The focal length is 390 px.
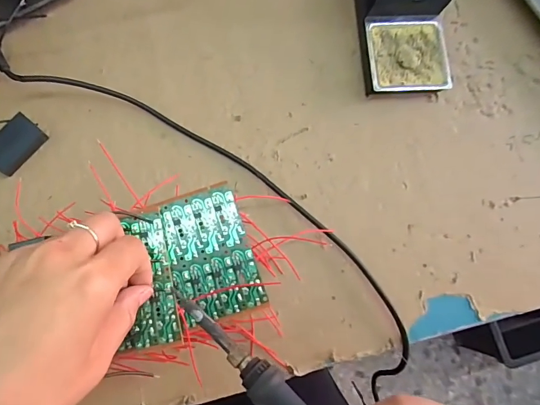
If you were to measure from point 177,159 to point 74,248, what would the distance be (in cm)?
17.3

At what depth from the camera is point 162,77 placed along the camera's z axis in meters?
0.34

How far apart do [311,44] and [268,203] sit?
0.16m

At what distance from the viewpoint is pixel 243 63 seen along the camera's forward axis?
1.193 feet

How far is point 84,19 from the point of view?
1.105 feet

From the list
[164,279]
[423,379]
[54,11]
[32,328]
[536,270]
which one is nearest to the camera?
[32,328]

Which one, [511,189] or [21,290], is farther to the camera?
[511,189]

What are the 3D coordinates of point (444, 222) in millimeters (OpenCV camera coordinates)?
(146, 17, 374)

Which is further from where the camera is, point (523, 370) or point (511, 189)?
point (523, 370)

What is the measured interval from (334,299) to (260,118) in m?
0.17

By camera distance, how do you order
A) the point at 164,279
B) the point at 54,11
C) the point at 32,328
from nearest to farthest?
the point at 32,328
the point at 164,279
the point at 54,11

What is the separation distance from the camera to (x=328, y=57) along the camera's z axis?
383mm

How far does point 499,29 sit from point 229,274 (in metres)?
0.35

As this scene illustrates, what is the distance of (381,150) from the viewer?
37.5cm

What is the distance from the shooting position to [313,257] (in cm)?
34.8

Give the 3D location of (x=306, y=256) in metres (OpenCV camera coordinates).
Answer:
(0.028, 0.046, 0.347)

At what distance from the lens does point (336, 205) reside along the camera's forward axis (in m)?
0.36

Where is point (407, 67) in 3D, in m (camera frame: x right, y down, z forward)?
(0.118, -0.121, 0.375)

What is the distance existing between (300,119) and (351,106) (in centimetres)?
5.0

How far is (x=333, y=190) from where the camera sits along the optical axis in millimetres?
360

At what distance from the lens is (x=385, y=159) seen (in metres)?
0.38

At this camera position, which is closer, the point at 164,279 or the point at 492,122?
the point at 164,279

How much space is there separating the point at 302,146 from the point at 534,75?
23.4 cm
